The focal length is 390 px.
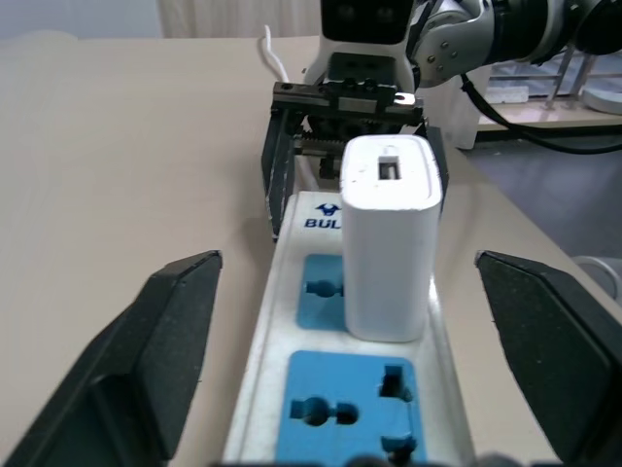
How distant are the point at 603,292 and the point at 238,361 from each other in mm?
171

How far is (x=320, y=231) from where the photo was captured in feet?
0.521

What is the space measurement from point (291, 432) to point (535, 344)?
0.061m

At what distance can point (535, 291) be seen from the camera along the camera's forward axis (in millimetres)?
78

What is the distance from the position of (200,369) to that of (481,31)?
267mm

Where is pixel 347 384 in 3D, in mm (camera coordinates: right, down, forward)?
(10, 41, 104)

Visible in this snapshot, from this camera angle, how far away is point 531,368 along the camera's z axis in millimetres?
80

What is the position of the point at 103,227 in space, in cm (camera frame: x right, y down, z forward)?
(-11.6, -0.4, 21.2)

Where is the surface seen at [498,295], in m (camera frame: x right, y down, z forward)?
(0.047, 0.015, 0.095)

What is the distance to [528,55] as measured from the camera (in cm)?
26.8

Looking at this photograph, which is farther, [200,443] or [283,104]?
[283,104]

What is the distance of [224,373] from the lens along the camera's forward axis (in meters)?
0.145

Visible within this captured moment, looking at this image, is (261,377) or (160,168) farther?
(160,168)

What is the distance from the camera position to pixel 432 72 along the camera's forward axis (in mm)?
263

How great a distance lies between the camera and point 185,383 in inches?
3.00

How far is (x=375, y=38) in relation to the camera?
184 mm

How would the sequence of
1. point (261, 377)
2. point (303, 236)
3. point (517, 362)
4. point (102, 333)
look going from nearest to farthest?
point (102, 333) → point (517, 362) → point (261, 377) → point (303, 236)

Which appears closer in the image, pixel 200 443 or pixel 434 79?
pixel 200 443

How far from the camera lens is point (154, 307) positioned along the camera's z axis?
6.9 centimetres

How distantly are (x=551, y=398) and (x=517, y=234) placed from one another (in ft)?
0.538

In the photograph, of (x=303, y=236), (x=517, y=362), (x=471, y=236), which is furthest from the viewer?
(x=471, y=236)

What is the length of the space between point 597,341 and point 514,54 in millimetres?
269

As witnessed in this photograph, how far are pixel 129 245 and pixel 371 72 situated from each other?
154 mm
